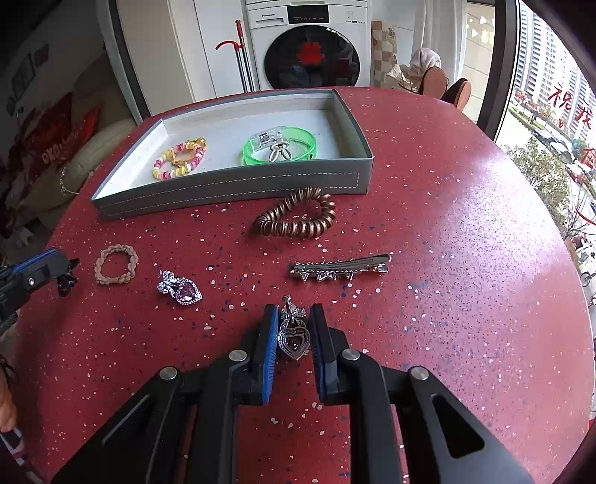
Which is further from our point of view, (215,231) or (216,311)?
(215,231)

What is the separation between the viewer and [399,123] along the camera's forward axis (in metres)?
0.27

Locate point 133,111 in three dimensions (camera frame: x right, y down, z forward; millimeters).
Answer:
(-824, -748, 804)

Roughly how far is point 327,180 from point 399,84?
1.01 m

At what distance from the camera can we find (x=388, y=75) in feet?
2.37

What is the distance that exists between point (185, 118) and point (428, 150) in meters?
0.37

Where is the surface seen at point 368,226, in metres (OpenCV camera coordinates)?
(0.058, -0.022, 0.168)

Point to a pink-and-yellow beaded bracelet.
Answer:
(180,158)

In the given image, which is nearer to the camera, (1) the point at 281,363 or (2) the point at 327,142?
(1) the point at 281,363

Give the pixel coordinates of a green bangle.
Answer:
(279, 145)

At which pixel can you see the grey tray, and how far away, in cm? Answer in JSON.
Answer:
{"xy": [231, 186], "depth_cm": 18.0}

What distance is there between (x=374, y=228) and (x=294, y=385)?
123mm

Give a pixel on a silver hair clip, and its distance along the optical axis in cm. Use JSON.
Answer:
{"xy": [341, 266], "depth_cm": 14.3}

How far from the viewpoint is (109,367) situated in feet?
0.38

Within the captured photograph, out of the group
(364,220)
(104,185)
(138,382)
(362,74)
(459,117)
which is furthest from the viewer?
(362,74)

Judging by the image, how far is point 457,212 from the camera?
169mm

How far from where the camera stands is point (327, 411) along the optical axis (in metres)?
0.10

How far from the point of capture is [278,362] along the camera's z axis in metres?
0.12

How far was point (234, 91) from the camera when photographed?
1052 mm

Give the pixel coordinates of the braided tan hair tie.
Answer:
[116, 264]

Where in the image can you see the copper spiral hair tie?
(296, 218)

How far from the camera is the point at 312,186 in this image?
18.1 cm

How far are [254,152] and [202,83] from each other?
109.9cm
